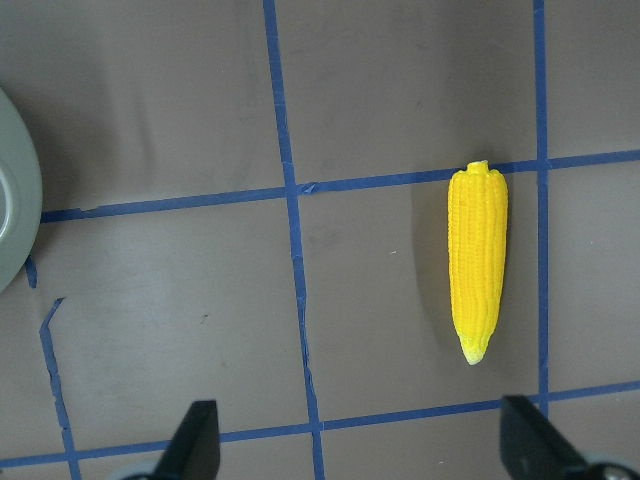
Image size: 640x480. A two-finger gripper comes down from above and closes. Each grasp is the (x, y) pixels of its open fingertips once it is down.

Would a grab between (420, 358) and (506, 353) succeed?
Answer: No

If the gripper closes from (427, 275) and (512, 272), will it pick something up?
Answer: Yes

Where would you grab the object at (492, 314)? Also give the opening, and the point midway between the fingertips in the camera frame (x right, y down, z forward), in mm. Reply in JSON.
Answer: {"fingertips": [[435, 266], [505, 263]], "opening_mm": 67, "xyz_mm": [140, 22, 436]}

